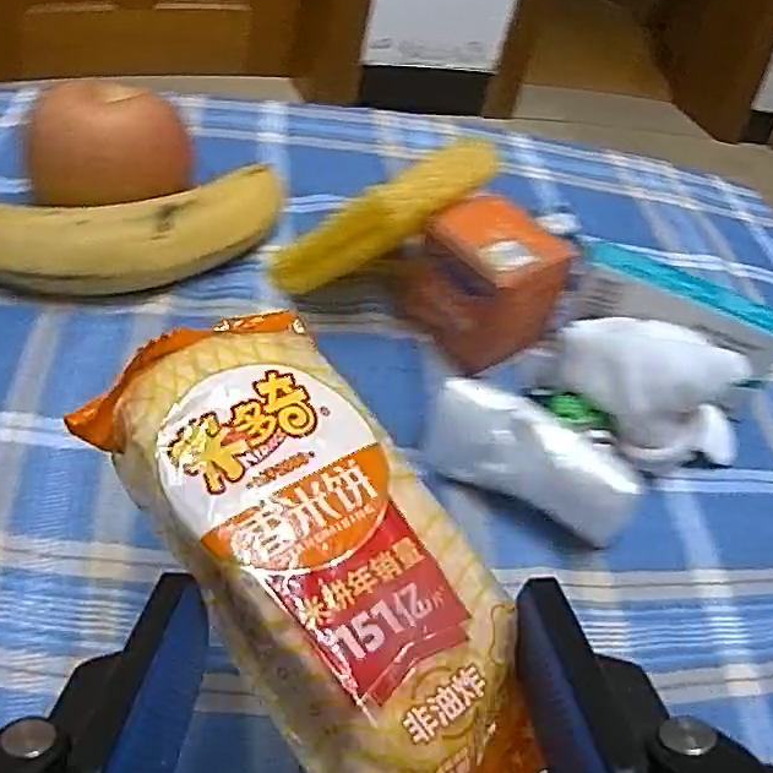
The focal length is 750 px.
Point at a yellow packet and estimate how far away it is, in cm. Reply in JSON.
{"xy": [337, 591], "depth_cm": 10.6}
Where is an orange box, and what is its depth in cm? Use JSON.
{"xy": [494, 275], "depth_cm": 25.5}
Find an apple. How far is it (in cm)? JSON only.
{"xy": [109, 142], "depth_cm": 27.3}
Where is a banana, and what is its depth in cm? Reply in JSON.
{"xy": [120, 246], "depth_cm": 26.6}
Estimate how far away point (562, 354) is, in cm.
26.5
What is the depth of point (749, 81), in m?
1.987
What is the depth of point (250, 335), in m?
0.129
